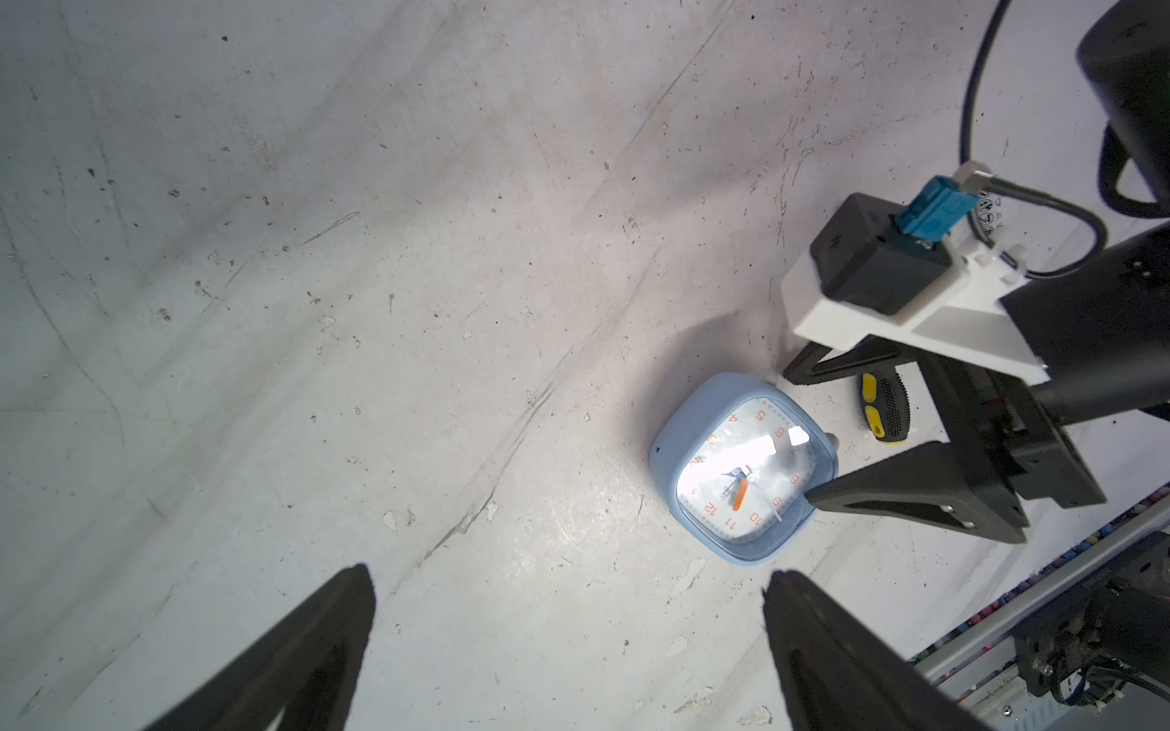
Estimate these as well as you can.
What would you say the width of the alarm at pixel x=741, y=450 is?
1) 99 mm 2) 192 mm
1
